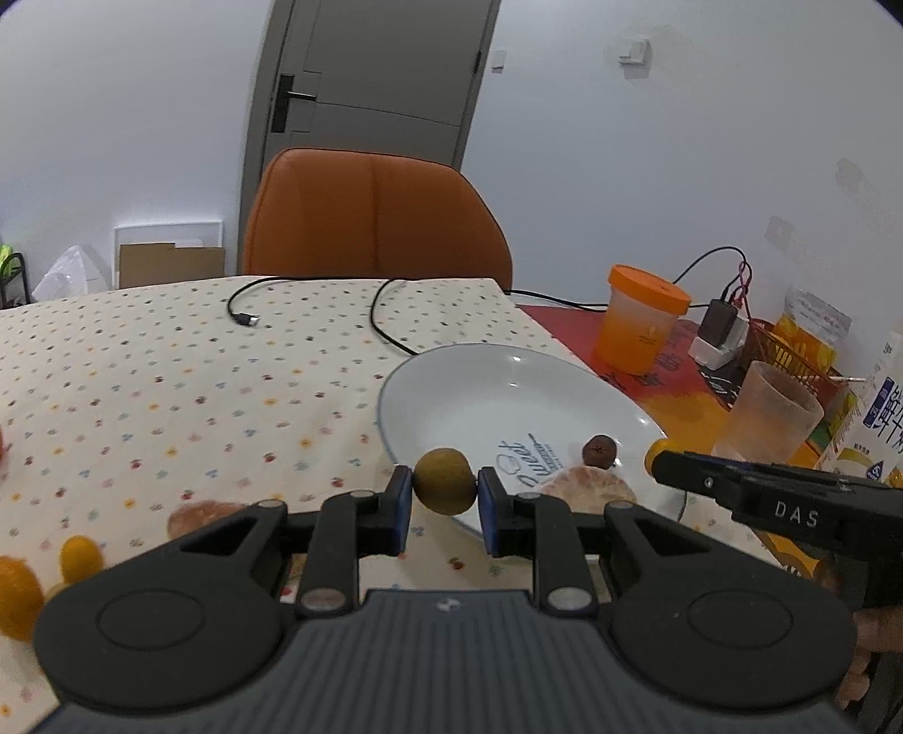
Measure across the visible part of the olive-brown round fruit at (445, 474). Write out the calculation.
Actual size ≈ 2.4 cm
Edges: (445, 448), (445, 515)
Size in the image = 515 − 448 = 67 px
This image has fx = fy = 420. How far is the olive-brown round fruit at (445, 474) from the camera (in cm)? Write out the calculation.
Depth = focal length × actual size ÷ size in the image = 420 × 2.4 ÷ 67 = 15.0 cm
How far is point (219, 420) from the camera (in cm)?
24.9
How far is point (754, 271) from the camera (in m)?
0.665
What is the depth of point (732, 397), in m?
0.480
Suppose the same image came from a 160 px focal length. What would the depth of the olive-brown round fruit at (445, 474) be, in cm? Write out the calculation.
Depth = focal length × actual size ÷ size in the image = 160 × 2.4 ÷ 67 = 5.7 cm
